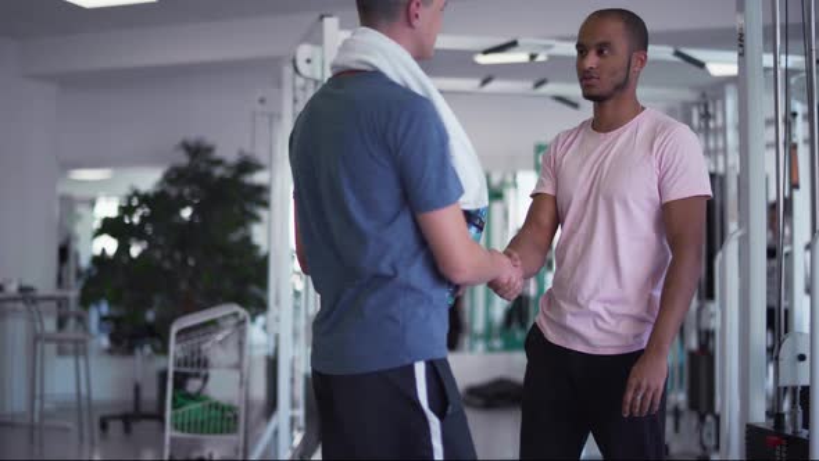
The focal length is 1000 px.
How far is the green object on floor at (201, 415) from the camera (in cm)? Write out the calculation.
Opposite edges: (171, 411), (238, 416)
Real size: about 30.9 cm
Size in the image = sqrt((238 - 171)^2 + (416 - 411)^2) = 67 px
Depth = focal length * real size / size in the image = 1000 * 30.9 / 67 = 461.2 cm
